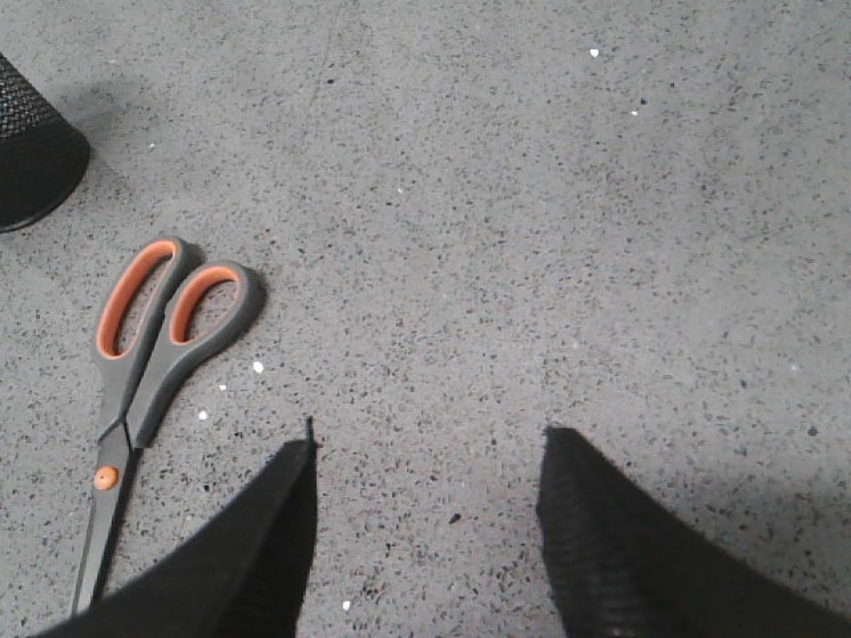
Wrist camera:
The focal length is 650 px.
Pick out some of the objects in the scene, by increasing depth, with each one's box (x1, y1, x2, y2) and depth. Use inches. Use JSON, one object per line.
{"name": "gray orange scissors", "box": [72, 237, 263, 614], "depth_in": 11.5}
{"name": "black mesh pen holder", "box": [0, 54, 89, 233], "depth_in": 14.6}

